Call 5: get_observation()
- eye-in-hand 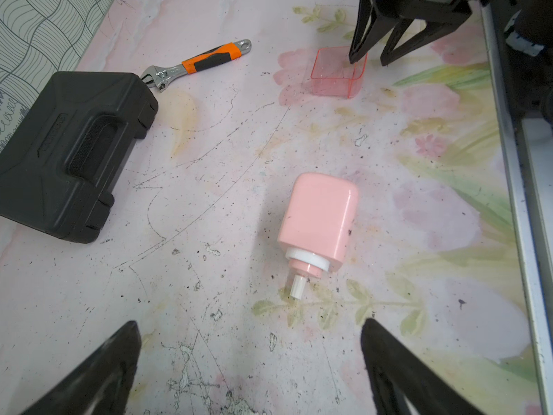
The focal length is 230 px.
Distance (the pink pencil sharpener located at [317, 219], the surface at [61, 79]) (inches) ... 18
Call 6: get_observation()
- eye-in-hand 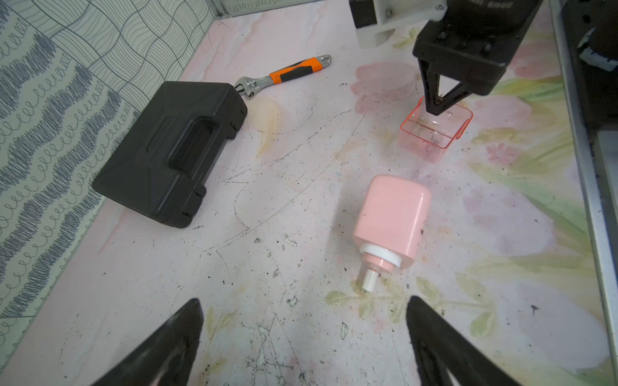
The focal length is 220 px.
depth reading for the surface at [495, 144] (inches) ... 10
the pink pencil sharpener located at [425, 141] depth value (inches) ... 11
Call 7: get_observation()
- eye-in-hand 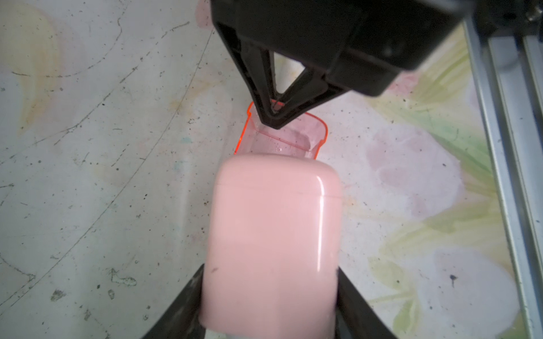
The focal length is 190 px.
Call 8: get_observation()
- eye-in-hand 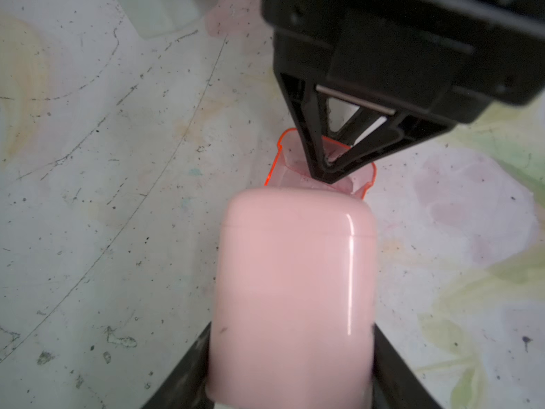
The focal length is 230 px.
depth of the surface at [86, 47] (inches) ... 8
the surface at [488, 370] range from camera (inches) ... 5
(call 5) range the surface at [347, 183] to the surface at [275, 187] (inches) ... 4
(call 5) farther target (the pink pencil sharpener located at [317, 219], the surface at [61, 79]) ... surface at [61, 79]
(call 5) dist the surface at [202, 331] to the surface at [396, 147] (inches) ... 11
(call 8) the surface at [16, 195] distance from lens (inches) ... 7
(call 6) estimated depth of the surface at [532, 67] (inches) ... 11
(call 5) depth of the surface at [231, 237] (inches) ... 11
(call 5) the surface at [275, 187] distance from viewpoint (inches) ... 11
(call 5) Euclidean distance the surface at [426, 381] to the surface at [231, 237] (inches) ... 9
